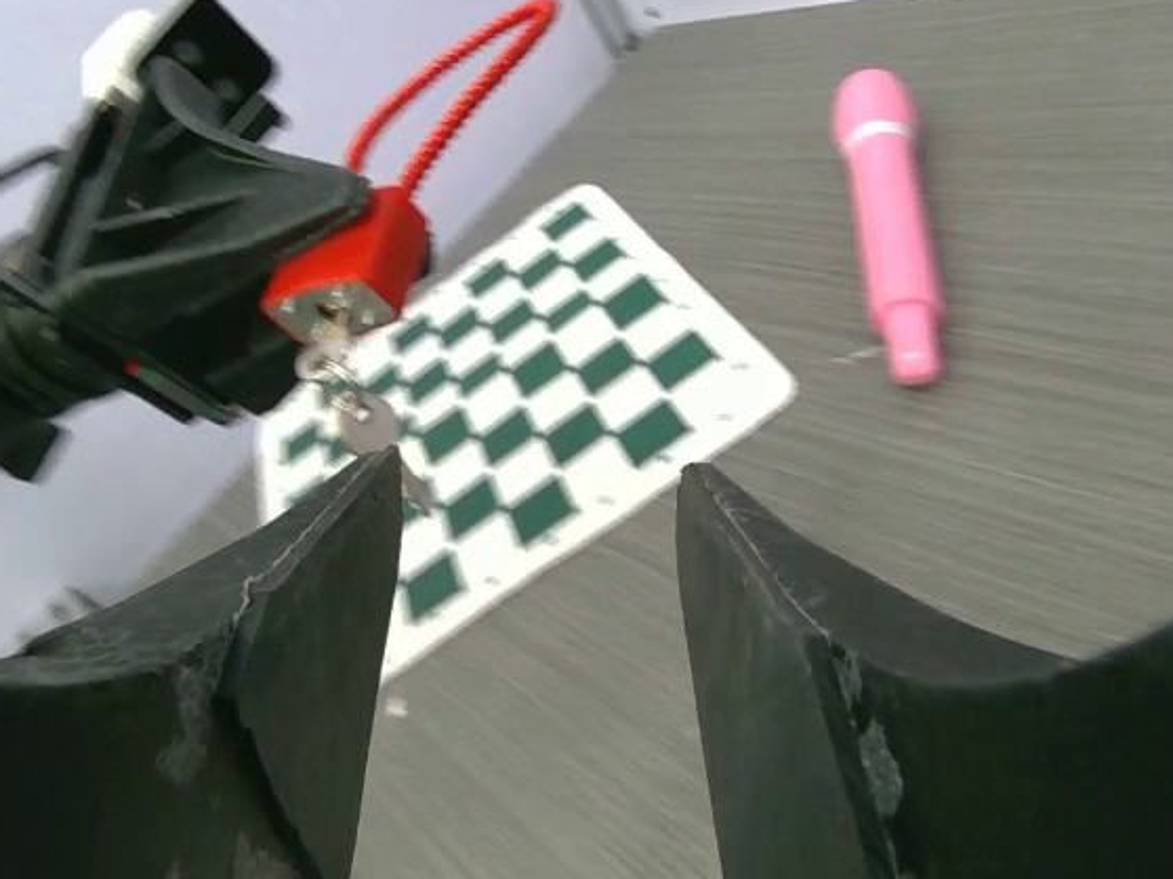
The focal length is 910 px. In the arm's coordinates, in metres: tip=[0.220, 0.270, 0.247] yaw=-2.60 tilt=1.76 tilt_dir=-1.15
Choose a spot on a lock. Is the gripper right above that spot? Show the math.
Lock: pixel (356, 259)
Spot straight below the gripper: below the image
Offset right in the image ≈ -0.033 m
Offset up in the image ≈ 0.068 m
Image right, in the arm's axes = (cos(yaw), sin(yaw)) = (cos(-2.60), sin(-2.60)) = (-0.857, -0.516)
Image up, in the arm's axes = (-sin(yaw), cos(yaw)) = (0.516, -0.857)
Move = offset right × image right + offset up × image up = -0.033 × (-0.857, -0.516) + 0.068 × (0.516, -0.857) = (0.063, -0.041) m
New position = tip + move = (0.220, 0.270) + (0.063, -0.041) = (0.283, 0.229) m
Distance to move = √(0.063² + (-0.041)²) = 0.075 m
Lined up (within 0.02 m)? 0.075 ≥ 0.02, so no
